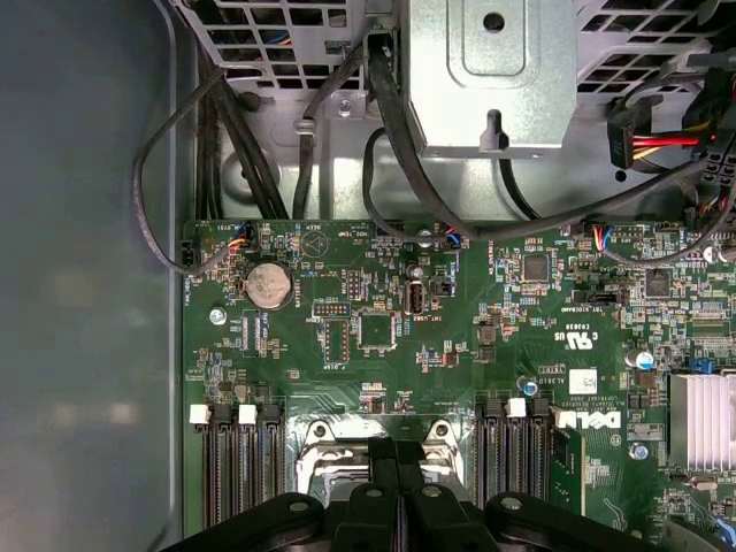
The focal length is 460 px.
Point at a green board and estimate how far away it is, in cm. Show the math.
Position in the image: (389, 353)
Edges: (184, 375), (665, 383)
Size in the image = sqrt((665 - 184)^2 + (383 - 375)^2) = 481 px
Actual size ≈ 22.4 cm
Distance from the camera = focal length * actual size / size in the image = 460 * 22.4 / 481 = 21.4 cm
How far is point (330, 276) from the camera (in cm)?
20.9
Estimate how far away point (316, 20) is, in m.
0.158
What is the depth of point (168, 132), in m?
0.193
